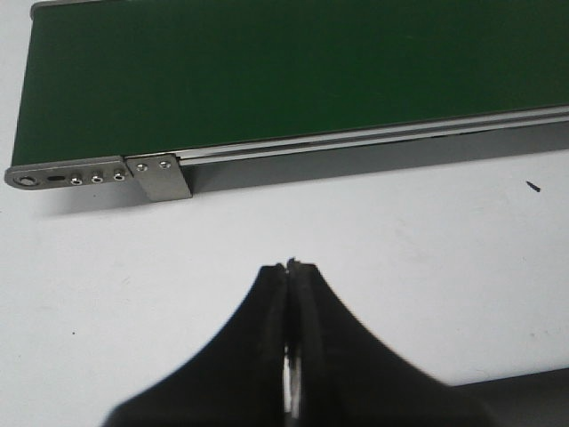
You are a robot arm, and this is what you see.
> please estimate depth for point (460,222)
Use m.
Approximately 0.363 m.
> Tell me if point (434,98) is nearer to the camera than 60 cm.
Yep.
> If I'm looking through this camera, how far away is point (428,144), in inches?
Approximately 15.6 in.
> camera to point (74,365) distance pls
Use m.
Approximately 0.312 m.
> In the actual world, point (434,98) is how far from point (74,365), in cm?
Approximately 32.4 cm.
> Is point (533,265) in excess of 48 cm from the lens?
Nope.
